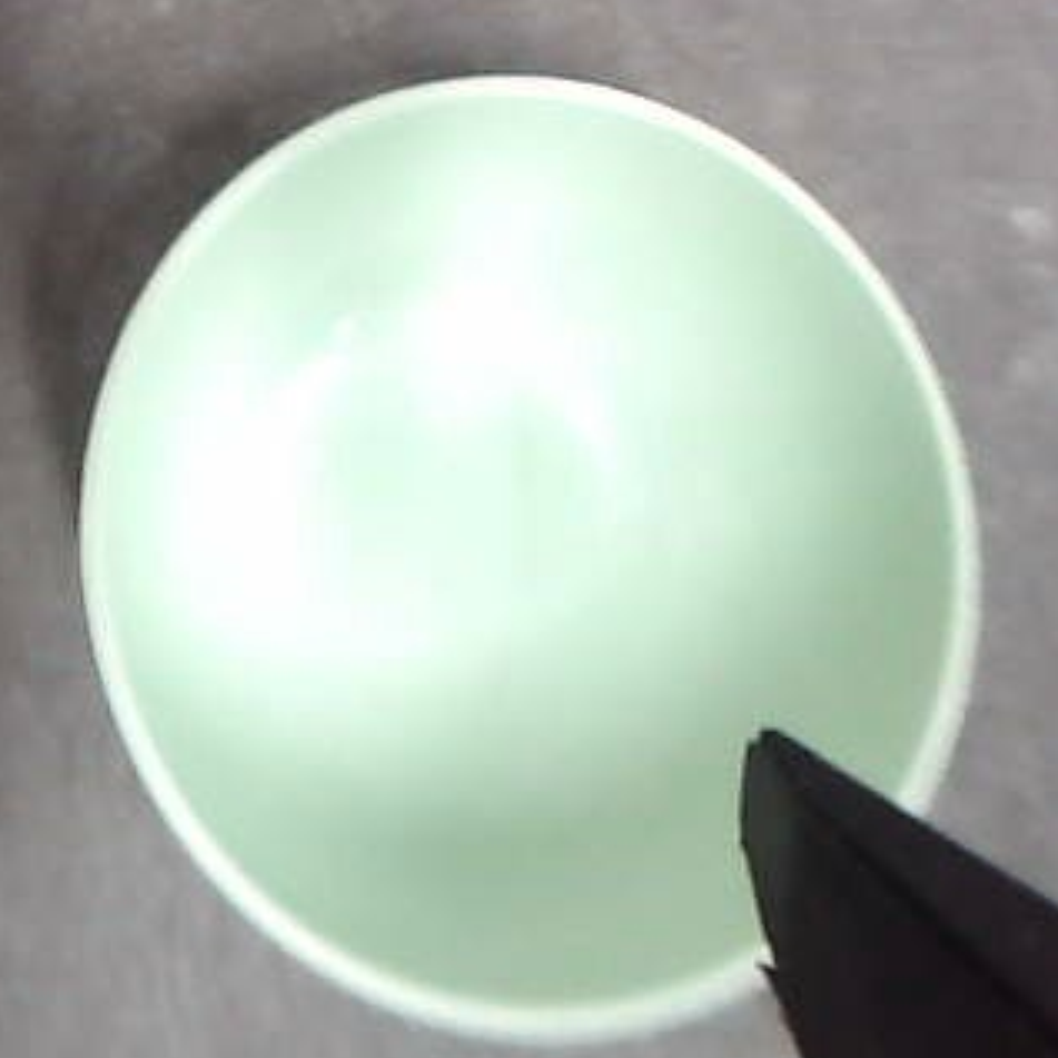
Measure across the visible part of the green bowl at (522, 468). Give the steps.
True size ≈ 13.9 cm
Edges: (209, 873), (834, 224)
Size in the image = √((834 - 209)² + (873 - 224)²) = 901 px
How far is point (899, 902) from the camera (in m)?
0.093
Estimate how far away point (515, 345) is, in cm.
27.1
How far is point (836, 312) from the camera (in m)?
0.246
